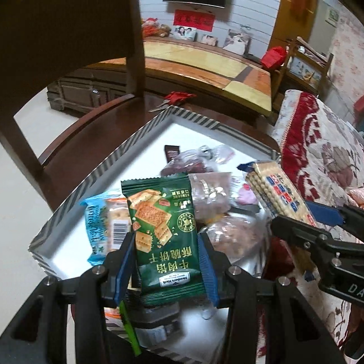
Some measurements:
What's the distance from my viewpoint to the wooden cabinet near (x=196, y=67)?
The estimated depth of the wooden cabinet near (x=196, y=67) from the camera is 57.7cm.
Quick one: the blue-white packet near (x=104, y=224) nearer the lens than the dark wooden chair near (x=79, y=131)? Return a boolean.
True
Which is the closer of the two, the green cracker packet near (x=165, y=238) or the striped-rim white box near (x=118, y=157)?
Between the green cracker packet near (x=165, y=238) and the striped-rim white box near (x=118, y=157), the lens is nearest to the green cracker packet.
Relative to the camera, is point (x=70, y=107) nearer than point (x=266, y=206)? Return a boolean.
False
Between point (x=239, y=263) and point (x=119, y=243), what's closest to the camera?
Checking point (x=239, y=263) against point (x=119, y=243), the one with less depth is point (x=119, y=243).
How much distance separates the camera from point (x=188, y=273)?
Seen from the camera, point (x=188, y=273) lies at a depth of 10.7cm.
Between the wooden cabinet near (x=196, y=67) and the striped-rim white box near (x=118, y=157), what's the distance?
Taking depth into account, the wooden cabinet near (x=196, y=67) and the striped-rim white box near (x=118, y=157) are 57.3cm apart.
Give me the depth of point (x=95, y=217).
By my estimate, point (x=95, y=217) is 14.8cm from the camera.
